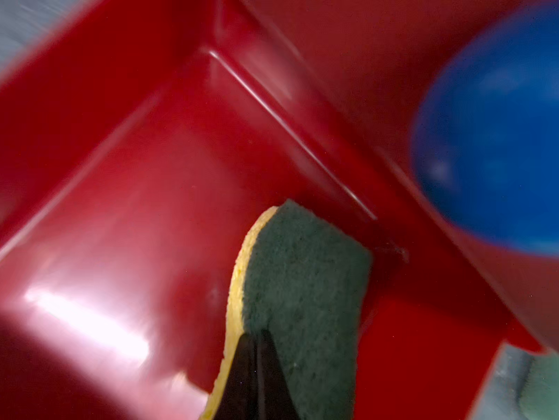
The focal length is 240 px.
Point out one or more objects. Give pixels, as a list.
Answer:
- blue knob (507, 145)
- sponge (303, 291)

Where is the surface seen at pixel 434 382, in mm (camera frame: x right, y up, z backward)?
(67, -70, -110)

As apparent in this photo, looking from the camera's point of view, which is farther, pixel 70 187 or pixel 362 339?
pixel 362 339

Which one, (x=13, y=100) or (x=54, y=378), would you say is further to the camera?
(x=54, y=378)

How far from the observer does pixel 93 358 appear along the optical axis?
106 mm

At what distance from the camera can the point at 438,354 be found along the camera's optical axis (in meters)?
0.117

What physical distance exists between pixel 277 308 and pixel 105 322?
0.087m

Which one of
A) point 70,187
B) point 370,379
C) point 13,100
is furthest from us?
point 370,379

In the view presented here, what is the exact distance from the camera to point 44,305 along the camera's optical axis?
0.101 meters

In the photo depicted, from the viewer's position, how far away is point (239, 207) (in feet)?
0.448

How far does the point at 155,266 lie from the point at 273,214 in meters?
0.068

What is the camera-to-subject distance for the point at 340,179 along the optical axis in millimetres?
158

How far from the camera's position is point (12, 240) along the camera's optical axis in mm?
98

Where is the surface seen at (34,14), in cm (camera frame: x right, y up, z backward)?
(-13.0, 9.6, -11.0)

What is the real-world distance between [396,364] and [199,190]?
133mm

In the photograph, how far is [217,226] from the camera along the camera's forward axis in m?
0.132

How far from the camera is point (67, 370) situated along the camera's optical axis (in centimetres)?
10.2

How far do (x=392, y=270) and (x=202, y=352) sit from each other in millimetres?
128
